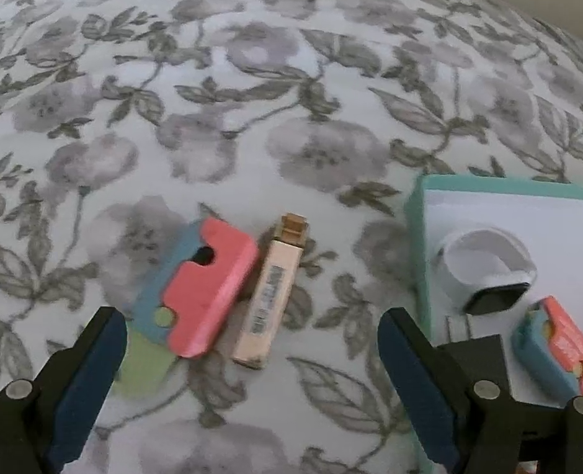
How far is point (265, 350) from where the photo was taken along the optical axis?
0.570 ft

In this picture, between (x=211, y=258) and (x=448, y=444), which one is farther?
(x=211, y=258)

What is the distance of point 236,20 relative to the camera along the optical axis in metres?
0.286

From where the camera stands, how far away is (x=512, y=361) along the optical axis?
0.190m

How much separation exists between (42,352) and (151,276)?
82mm

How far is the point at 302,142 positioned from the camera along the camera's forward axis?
9.52 inches

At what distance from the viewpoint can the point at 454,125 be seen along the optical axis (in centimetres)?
25.7

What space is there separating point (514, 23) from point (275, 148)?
0.334m

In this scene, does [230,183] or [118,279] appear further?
[230,183]

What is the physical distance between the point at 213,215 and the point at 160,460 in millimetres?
141

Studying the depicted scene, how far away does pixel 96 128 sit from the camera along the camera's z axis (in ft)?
0.781

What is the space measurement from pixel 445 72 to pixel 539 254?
154 mm

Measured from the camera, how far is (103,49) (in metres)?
0.272

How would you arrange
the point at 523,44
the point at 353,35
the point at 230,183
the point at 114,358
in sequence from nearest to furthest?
the point at 114,358
the point at 230,183
the point at 353,35
the point at 523,44

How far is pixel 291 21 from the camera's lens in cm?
29.1

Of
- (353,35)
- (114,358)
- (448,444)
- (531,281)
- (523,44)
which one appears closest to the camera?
(448,444)

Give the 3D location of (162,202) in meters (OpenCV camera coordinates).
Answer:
(-0.078, -0.020, 0.219)

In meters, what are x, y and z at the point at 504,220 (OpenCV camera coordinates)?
(0.141, -0.009, 0.223)

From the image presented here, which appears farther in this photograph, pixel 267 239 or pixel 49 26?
pixel 49 26

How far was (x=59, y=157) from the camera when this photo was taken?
228 millimetres

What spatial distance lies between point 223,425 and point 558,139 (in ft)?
1.083

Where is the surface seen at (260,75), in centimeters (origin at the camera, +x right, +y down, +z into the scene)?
(-2.1, -11.9, 26.2)

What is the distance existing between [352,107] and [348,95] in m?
0.011
